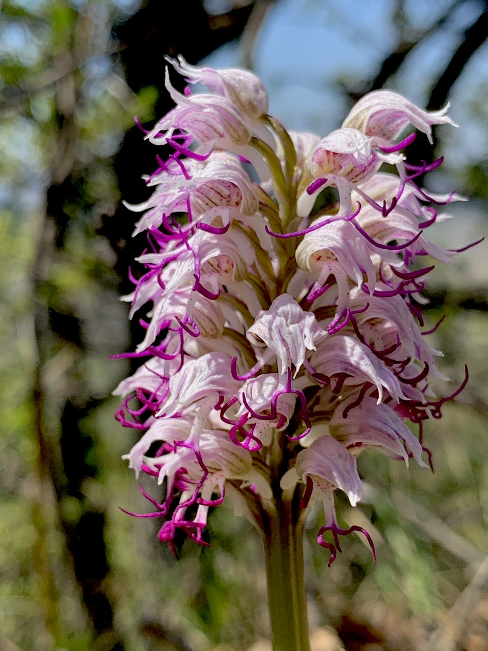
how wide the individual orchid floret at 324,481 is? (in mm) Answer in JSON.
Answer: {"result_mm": 13}
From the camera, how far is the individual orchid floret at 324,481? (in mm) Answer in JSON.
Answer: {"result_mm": 134}
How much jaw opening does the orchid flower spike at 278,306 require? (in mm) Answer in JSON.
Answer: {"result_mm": 61}
